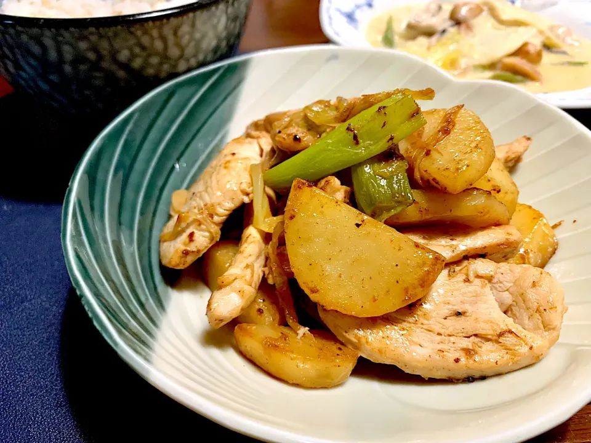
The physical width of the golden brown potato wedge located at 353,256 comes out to 1.3 in.
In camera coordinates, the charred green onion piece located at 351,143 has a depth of 9.3 in.
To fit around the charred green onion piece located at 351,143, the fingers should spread 0.6 in.
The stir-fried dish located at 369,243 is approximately 5.4 in in width.
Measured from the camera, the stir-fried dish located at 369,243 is 8.8 in away.
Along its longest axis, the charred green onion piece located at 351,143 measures 2.4 in.
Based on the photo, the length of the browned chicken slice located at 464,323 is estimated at 3.0 in.
